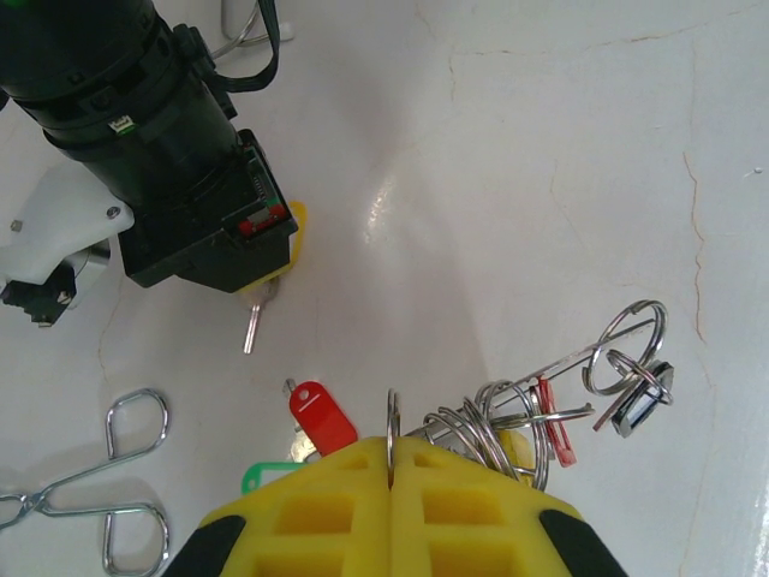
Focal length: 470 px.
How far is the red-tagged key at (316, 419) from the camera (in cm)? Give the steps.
True size ≈ 2.3 cm
Edge pixels: (304, 429), (337, 405)
Size in pixels = √((337 − 304)² + (429 − 405)²) = 41 px
Distance from the camera = focal length × true size / size in pixels = 470 × 2.3 / 41 = 26.4 cm
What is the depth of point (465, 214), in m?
0.265
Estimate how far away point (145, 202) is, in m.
0.186
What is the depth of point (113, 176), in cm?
17.2
